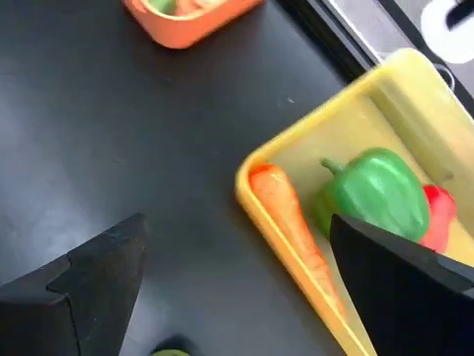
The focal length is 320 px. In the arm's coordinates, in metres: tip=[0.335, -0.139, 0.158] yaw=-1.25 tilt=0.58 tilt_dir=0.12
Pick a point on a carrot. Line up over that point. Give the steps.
Carrot: pixel (288, 222)
Going straight down, the gripper lands at: (204, 236)
Gap right in the picture ≈ 0.061 m
Gap up in the picture ≈ 0.010 m
Picture right, in the arm's axes = (cos(yaw), sin(yaw)) = (cos(-1.25), sin(-1.25)) = (0.315, -0.949)
Picture up, in the arm's axes = (-sin(yaw), cos(yaw)) = (0.949, 0.315)
Move = gap right × picture right + gap up × picture up = 0.061 × (0.315, -0.949) + 0.010 × (0.949, 0.315) = (0.029, -0.055) m
New position = tip + move = (0.335, -0.139) + (0.029, -0.055) = (0.364, -0.194) m
Length of the move = √(0.029² + (-0.055)²) = 0.062 m
Lined up already (within 0.02 m)? 0.062 ≥ 0.02, so no
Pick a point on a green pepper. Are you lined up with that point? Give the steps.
Green pepper: pixel (377, 193)
Going straight down, the gripper lands at: (204, 236)
Gap right in the picture ≈ 0.115 m
Gap up in the picture ≈ 0.029 m
Picture right, in the arm's axes = (cos(yaw), sin(yaw)) = (cos(-1.25), sin(-1.25)) = (0.315, -0.949)
Picture up, in the arm's axes = (-sin(yaw), cos(yaw)) = (0.949, 0.315)
Move = gap right × picture right + gap up × picture up = 0.115 × (0.315, -0.949) + 0.029 × (0.949, 0.315) = (0.064, -0.100) m
New position = tip + move = (0.335, -0.139) + (0.064, -0.100) = (0.399, -0.239) m
Length of the move = √(0.064² + (-0.100)²) = 0.119 m
Lined up (within 0.02 m)? 0.119 ≥ 0.02, so no
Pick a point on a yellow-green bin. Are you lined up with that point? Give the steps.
Yellow-green bin: pixel (397, 74)
Going straight down, the gripper lands at: (204, 236)
Gap right in the picture ≈ 0.159 m
Gap up in the picture ≈ 0.136 m
Picture right, in the arm's axes = (cos(yaw), sin(yaw)) = (cos(-1.25), sin(-1.25)) = (0.315, -0.949)
Picture up, in the arm's axes = (-sin(yaw), cos(yaw)) = (0.949, 0.315)
Move = gap right × picture right + gap up × picture up = 0.159 × (0.315, -0.949) + 0.136 × (0.949, 0.315) = (0.179, -0.108) m
New position = tip + move = (0.335, -0.139) + (0.179, -0.108) = (0.514, -0.247) m
Length of the move = √(0.179² + (-0.108)²) = 0.209 m
Lined up (within 0.02 m)? 0.209 ≥ 0.02, so no
